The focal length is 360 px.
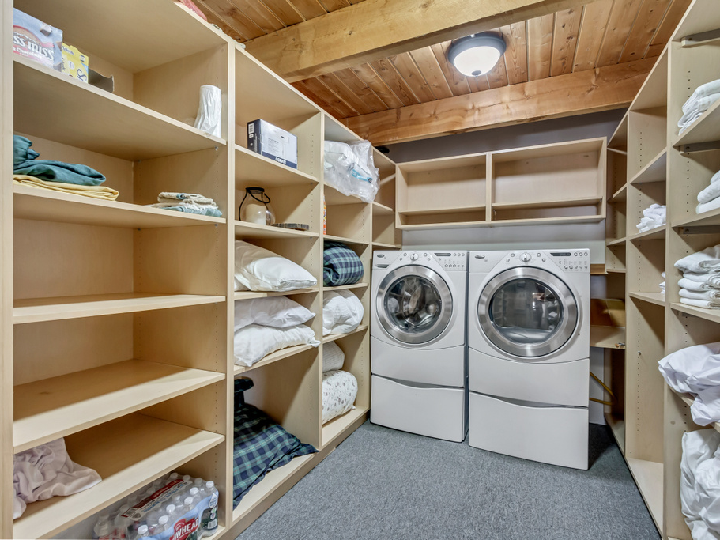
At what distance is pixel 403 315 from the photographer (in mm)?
2566

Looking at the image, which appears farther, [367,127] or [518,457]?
[367,127]

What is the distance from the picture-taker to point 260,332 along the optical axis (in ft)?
5.45

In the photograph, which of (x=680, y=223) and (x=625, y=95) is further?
(x=625, y=95)

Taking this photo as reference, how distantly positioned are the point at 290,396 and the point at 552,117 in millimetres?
2656

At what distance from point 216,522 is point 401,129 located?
288cm

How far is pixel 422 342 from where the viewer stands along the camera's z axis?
238 cm

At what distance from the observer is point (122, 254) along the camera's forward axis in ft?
5.05

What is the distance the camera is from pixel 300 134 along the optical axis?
207 centimetres

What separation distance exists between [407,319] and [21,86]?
2207mm

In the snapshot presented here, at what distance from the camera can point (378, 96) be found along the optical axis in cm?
286

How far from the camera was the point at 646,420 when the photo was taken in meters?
2.00

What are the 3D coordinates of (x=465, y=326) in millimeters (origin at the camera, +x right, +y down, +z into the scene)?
(688, 367, 2330)

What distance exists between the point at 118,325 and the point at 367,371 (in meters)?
1.64

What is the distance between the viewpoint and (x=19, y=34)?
920 millimetres

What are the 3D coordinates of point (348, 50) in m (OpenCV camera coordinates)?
(-0.06, -1.16, 1.88)

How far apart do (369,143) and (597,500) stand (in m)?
2.41

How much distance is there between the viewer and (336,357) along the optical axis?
2.48 meters

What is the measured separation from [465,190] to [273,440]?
2.37 metres

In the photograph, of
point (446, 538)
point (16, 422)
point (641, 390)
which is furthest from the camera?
point (641, 390)

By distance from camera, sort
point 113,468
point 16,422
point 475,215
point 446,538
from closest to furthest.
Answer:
point 16,422 → point 113,468 → point 446,538 → point 475,215

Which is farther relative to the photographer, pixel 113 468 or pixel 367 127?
pixel 367 127

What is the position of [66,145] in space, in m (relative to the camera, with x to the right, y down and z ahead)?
(-1.11, -0.47, 1.34)
